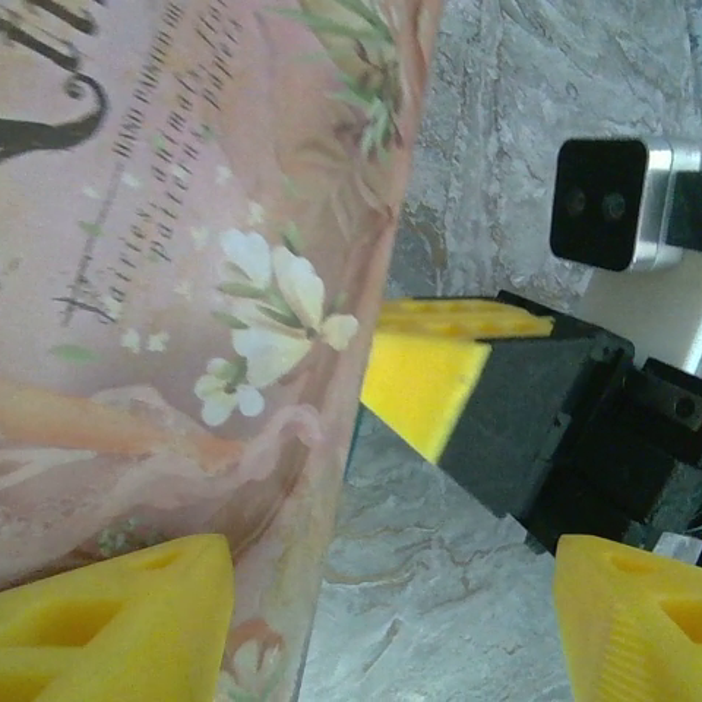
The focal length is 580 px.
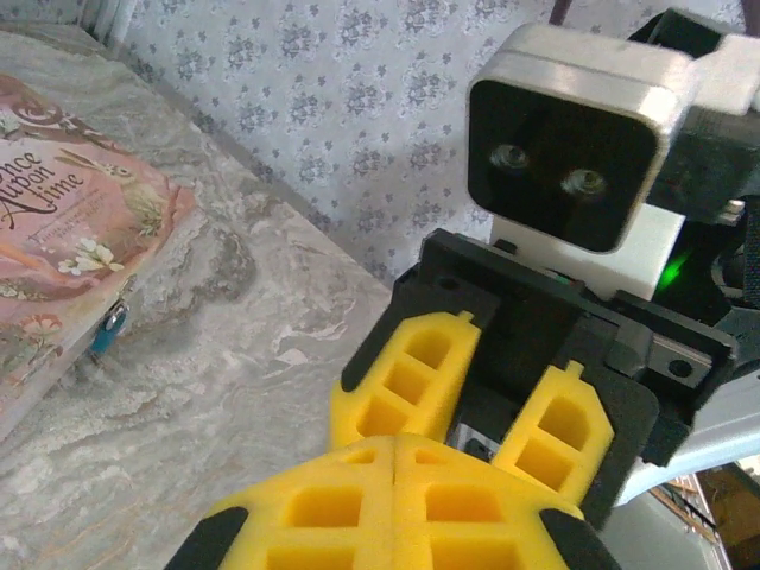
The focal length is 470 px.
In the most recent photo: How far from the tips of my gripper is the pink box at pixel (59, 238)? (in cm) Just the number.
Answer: 30.5
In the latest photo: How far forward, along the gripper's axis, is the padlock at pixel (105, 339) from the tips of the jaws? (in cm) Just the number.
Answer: 21.8
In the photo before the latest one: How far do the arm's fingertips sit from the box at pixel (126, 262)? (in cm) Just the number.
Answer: 6.3
